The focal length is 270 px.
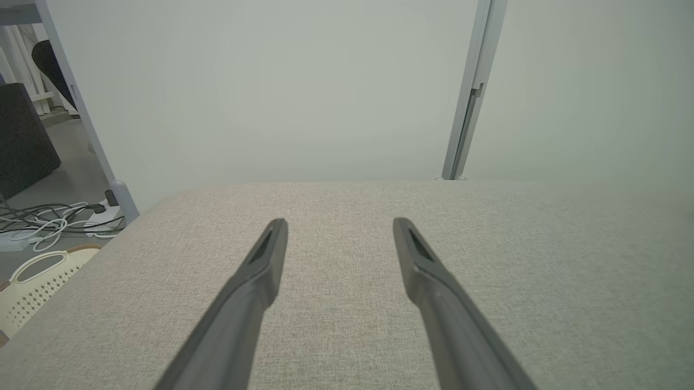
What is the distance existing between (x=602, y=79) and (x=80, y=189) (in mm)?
2020

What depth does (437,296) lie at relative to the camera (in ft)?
0.229

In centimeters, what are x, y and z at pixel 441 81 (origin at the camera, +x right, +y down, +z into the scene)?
(23.7, -31.2, 66.4)

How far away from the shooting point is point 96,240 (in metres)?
0.894

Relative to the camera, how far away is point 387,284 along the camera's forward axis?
260 mm

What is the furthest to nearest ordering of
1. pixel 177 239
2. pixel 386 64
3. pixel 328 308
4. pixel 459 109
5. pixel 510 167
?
pixel 510 167, pixel 459 109, pixel 386 64, pixel 177 239, pixel 328 308

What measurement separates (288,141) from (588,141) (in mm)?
862

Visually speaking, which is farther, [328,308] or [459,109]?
[459,109]

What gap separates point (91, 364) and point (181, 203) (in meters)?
0.265

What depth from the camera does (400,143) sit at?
2.434ft

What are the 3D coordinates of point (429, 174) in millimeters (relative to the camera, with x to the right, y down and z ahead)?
(243, -92, 784)

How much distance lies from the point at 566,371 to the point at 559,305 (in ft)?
0.209

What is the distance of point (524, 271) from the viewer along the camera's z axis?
0.272 m

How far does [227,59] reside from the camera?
2.034 ft

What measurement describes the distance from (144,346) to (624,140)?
1.166 m

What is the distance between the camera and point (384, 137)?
28.75 inches

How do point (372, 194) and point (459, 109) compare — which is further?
point (459, 109)

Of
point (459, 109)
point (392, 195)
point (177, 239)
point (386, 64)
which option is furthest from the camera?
point (459, 109)

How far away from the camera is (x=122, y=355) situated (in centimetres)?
20.4

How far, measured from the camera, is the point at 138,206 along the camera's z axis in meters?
0.815

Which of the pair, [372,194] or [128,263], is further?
[372,194]

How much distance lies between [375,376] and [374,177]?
0.637 meters

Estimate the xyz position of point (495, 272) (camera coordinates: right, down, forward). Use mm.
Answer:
(154, 70, 272)
